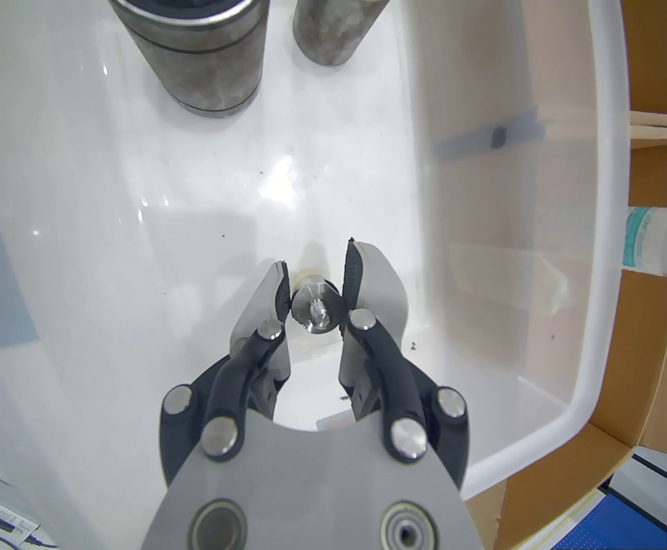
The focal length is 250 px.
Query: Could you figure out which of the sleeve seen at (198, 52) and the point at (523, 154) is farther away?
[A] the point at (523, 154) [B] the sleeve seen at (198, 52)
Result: [A] the point at (523, 154)
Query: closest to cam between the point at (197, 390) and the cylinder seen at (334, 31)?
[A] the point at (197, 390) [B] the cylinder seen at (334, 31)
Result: [A] the point at (197, 390)
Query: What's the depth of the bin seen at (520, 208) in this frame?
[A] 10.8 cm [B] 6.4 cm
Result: [A] 10.8 cm
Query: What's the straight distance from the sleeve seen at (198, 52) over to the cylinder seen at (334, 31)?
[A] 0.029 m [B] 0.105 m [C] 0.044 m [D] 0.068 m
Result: [D] 0.068 m
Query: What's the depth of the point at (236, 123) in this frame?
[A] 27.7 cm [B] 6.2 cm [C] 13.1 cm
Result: [C] 13.1 cm
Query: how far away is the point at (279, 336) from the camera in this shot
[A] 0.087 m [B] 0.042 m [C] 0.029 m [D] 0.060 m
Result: [A] 0.087 m
